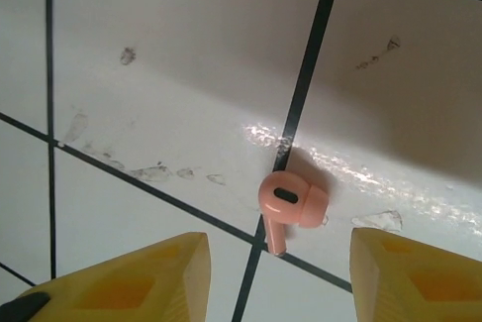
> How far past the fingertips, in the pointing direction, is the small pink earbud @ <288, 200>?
About 2.5 cm, forward only.
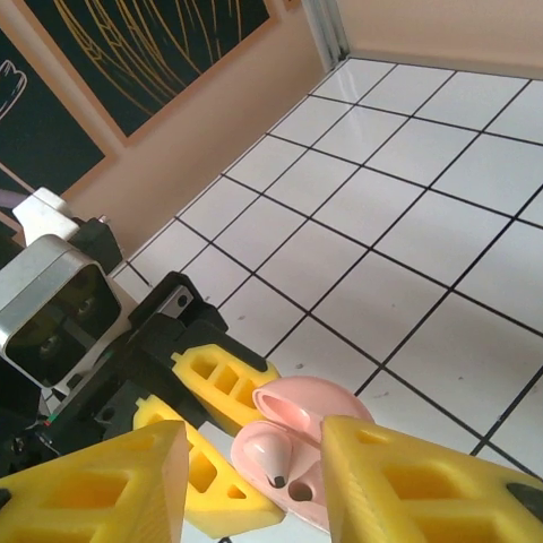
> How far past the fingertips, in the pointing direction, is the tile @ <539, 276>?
About 28.3 cm, forward only.
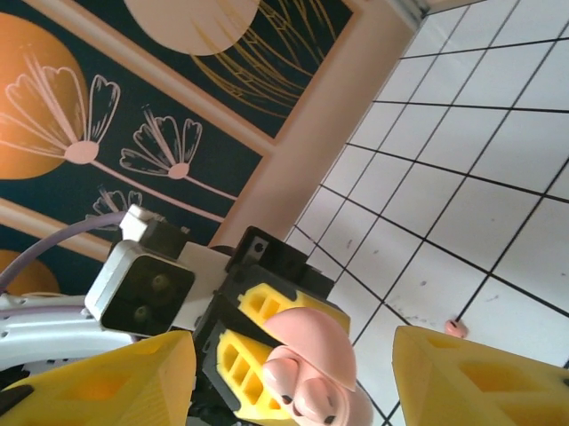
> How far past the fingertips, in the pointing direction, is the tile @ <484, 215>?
About 30.2 cm, forward only.
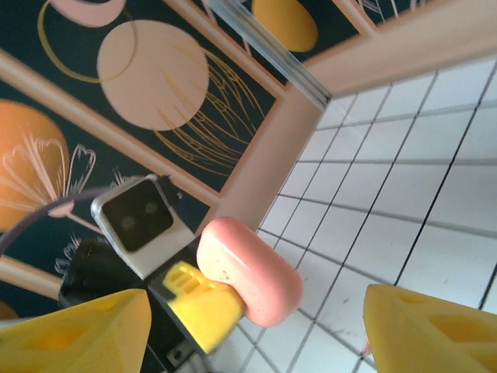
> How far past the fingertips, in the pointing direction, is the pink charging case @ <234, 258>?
About 4.5 cm, forward only.
